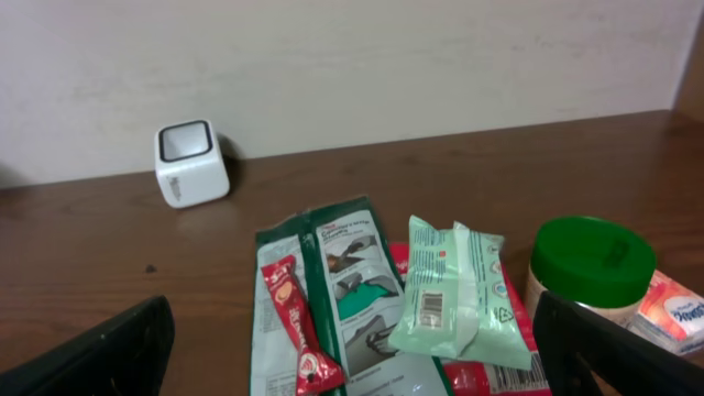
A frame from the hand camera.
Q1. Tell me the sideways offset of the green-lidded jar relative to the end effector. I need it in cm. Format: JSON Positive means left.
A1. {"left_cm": -15.1}

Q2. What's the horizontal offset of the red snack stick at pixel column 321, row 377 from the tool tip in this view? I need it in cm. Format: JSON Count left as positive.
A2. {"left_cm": 1.8}

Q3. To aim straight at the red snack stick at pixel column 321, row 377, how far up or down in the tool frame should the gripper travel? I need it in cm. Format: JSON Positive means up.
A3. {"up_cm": -12.9}

